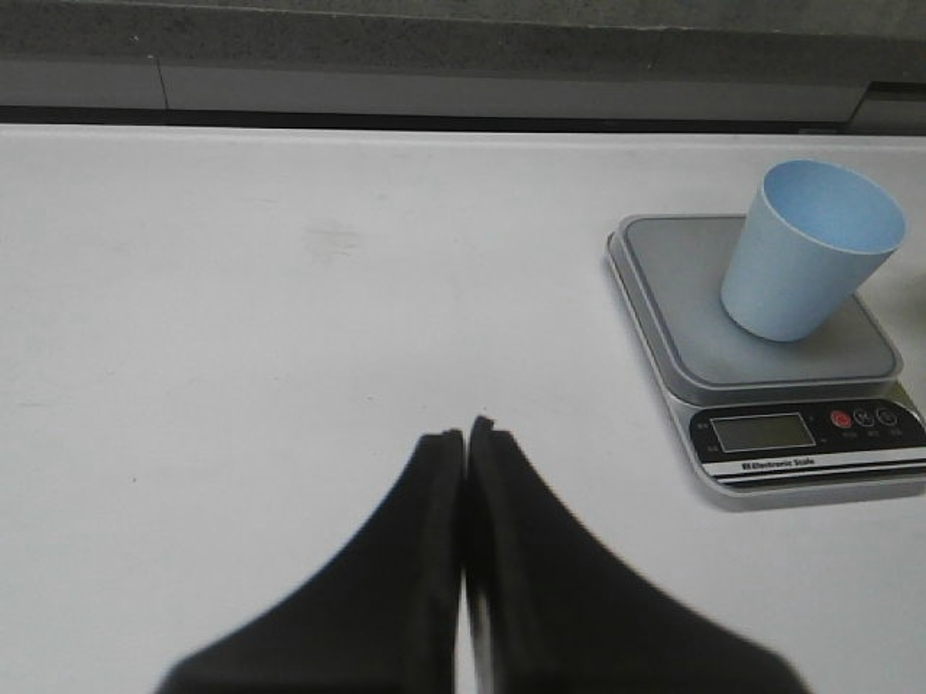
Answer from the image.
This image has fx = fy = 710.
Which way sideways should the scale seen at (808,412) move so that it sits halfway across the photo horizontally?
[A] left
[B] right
[A]
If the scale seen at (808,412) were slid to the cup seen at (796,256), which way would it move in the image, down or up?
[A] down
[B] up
[B]
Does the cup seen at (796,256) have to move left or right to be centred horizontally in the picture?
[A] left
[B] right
[A]
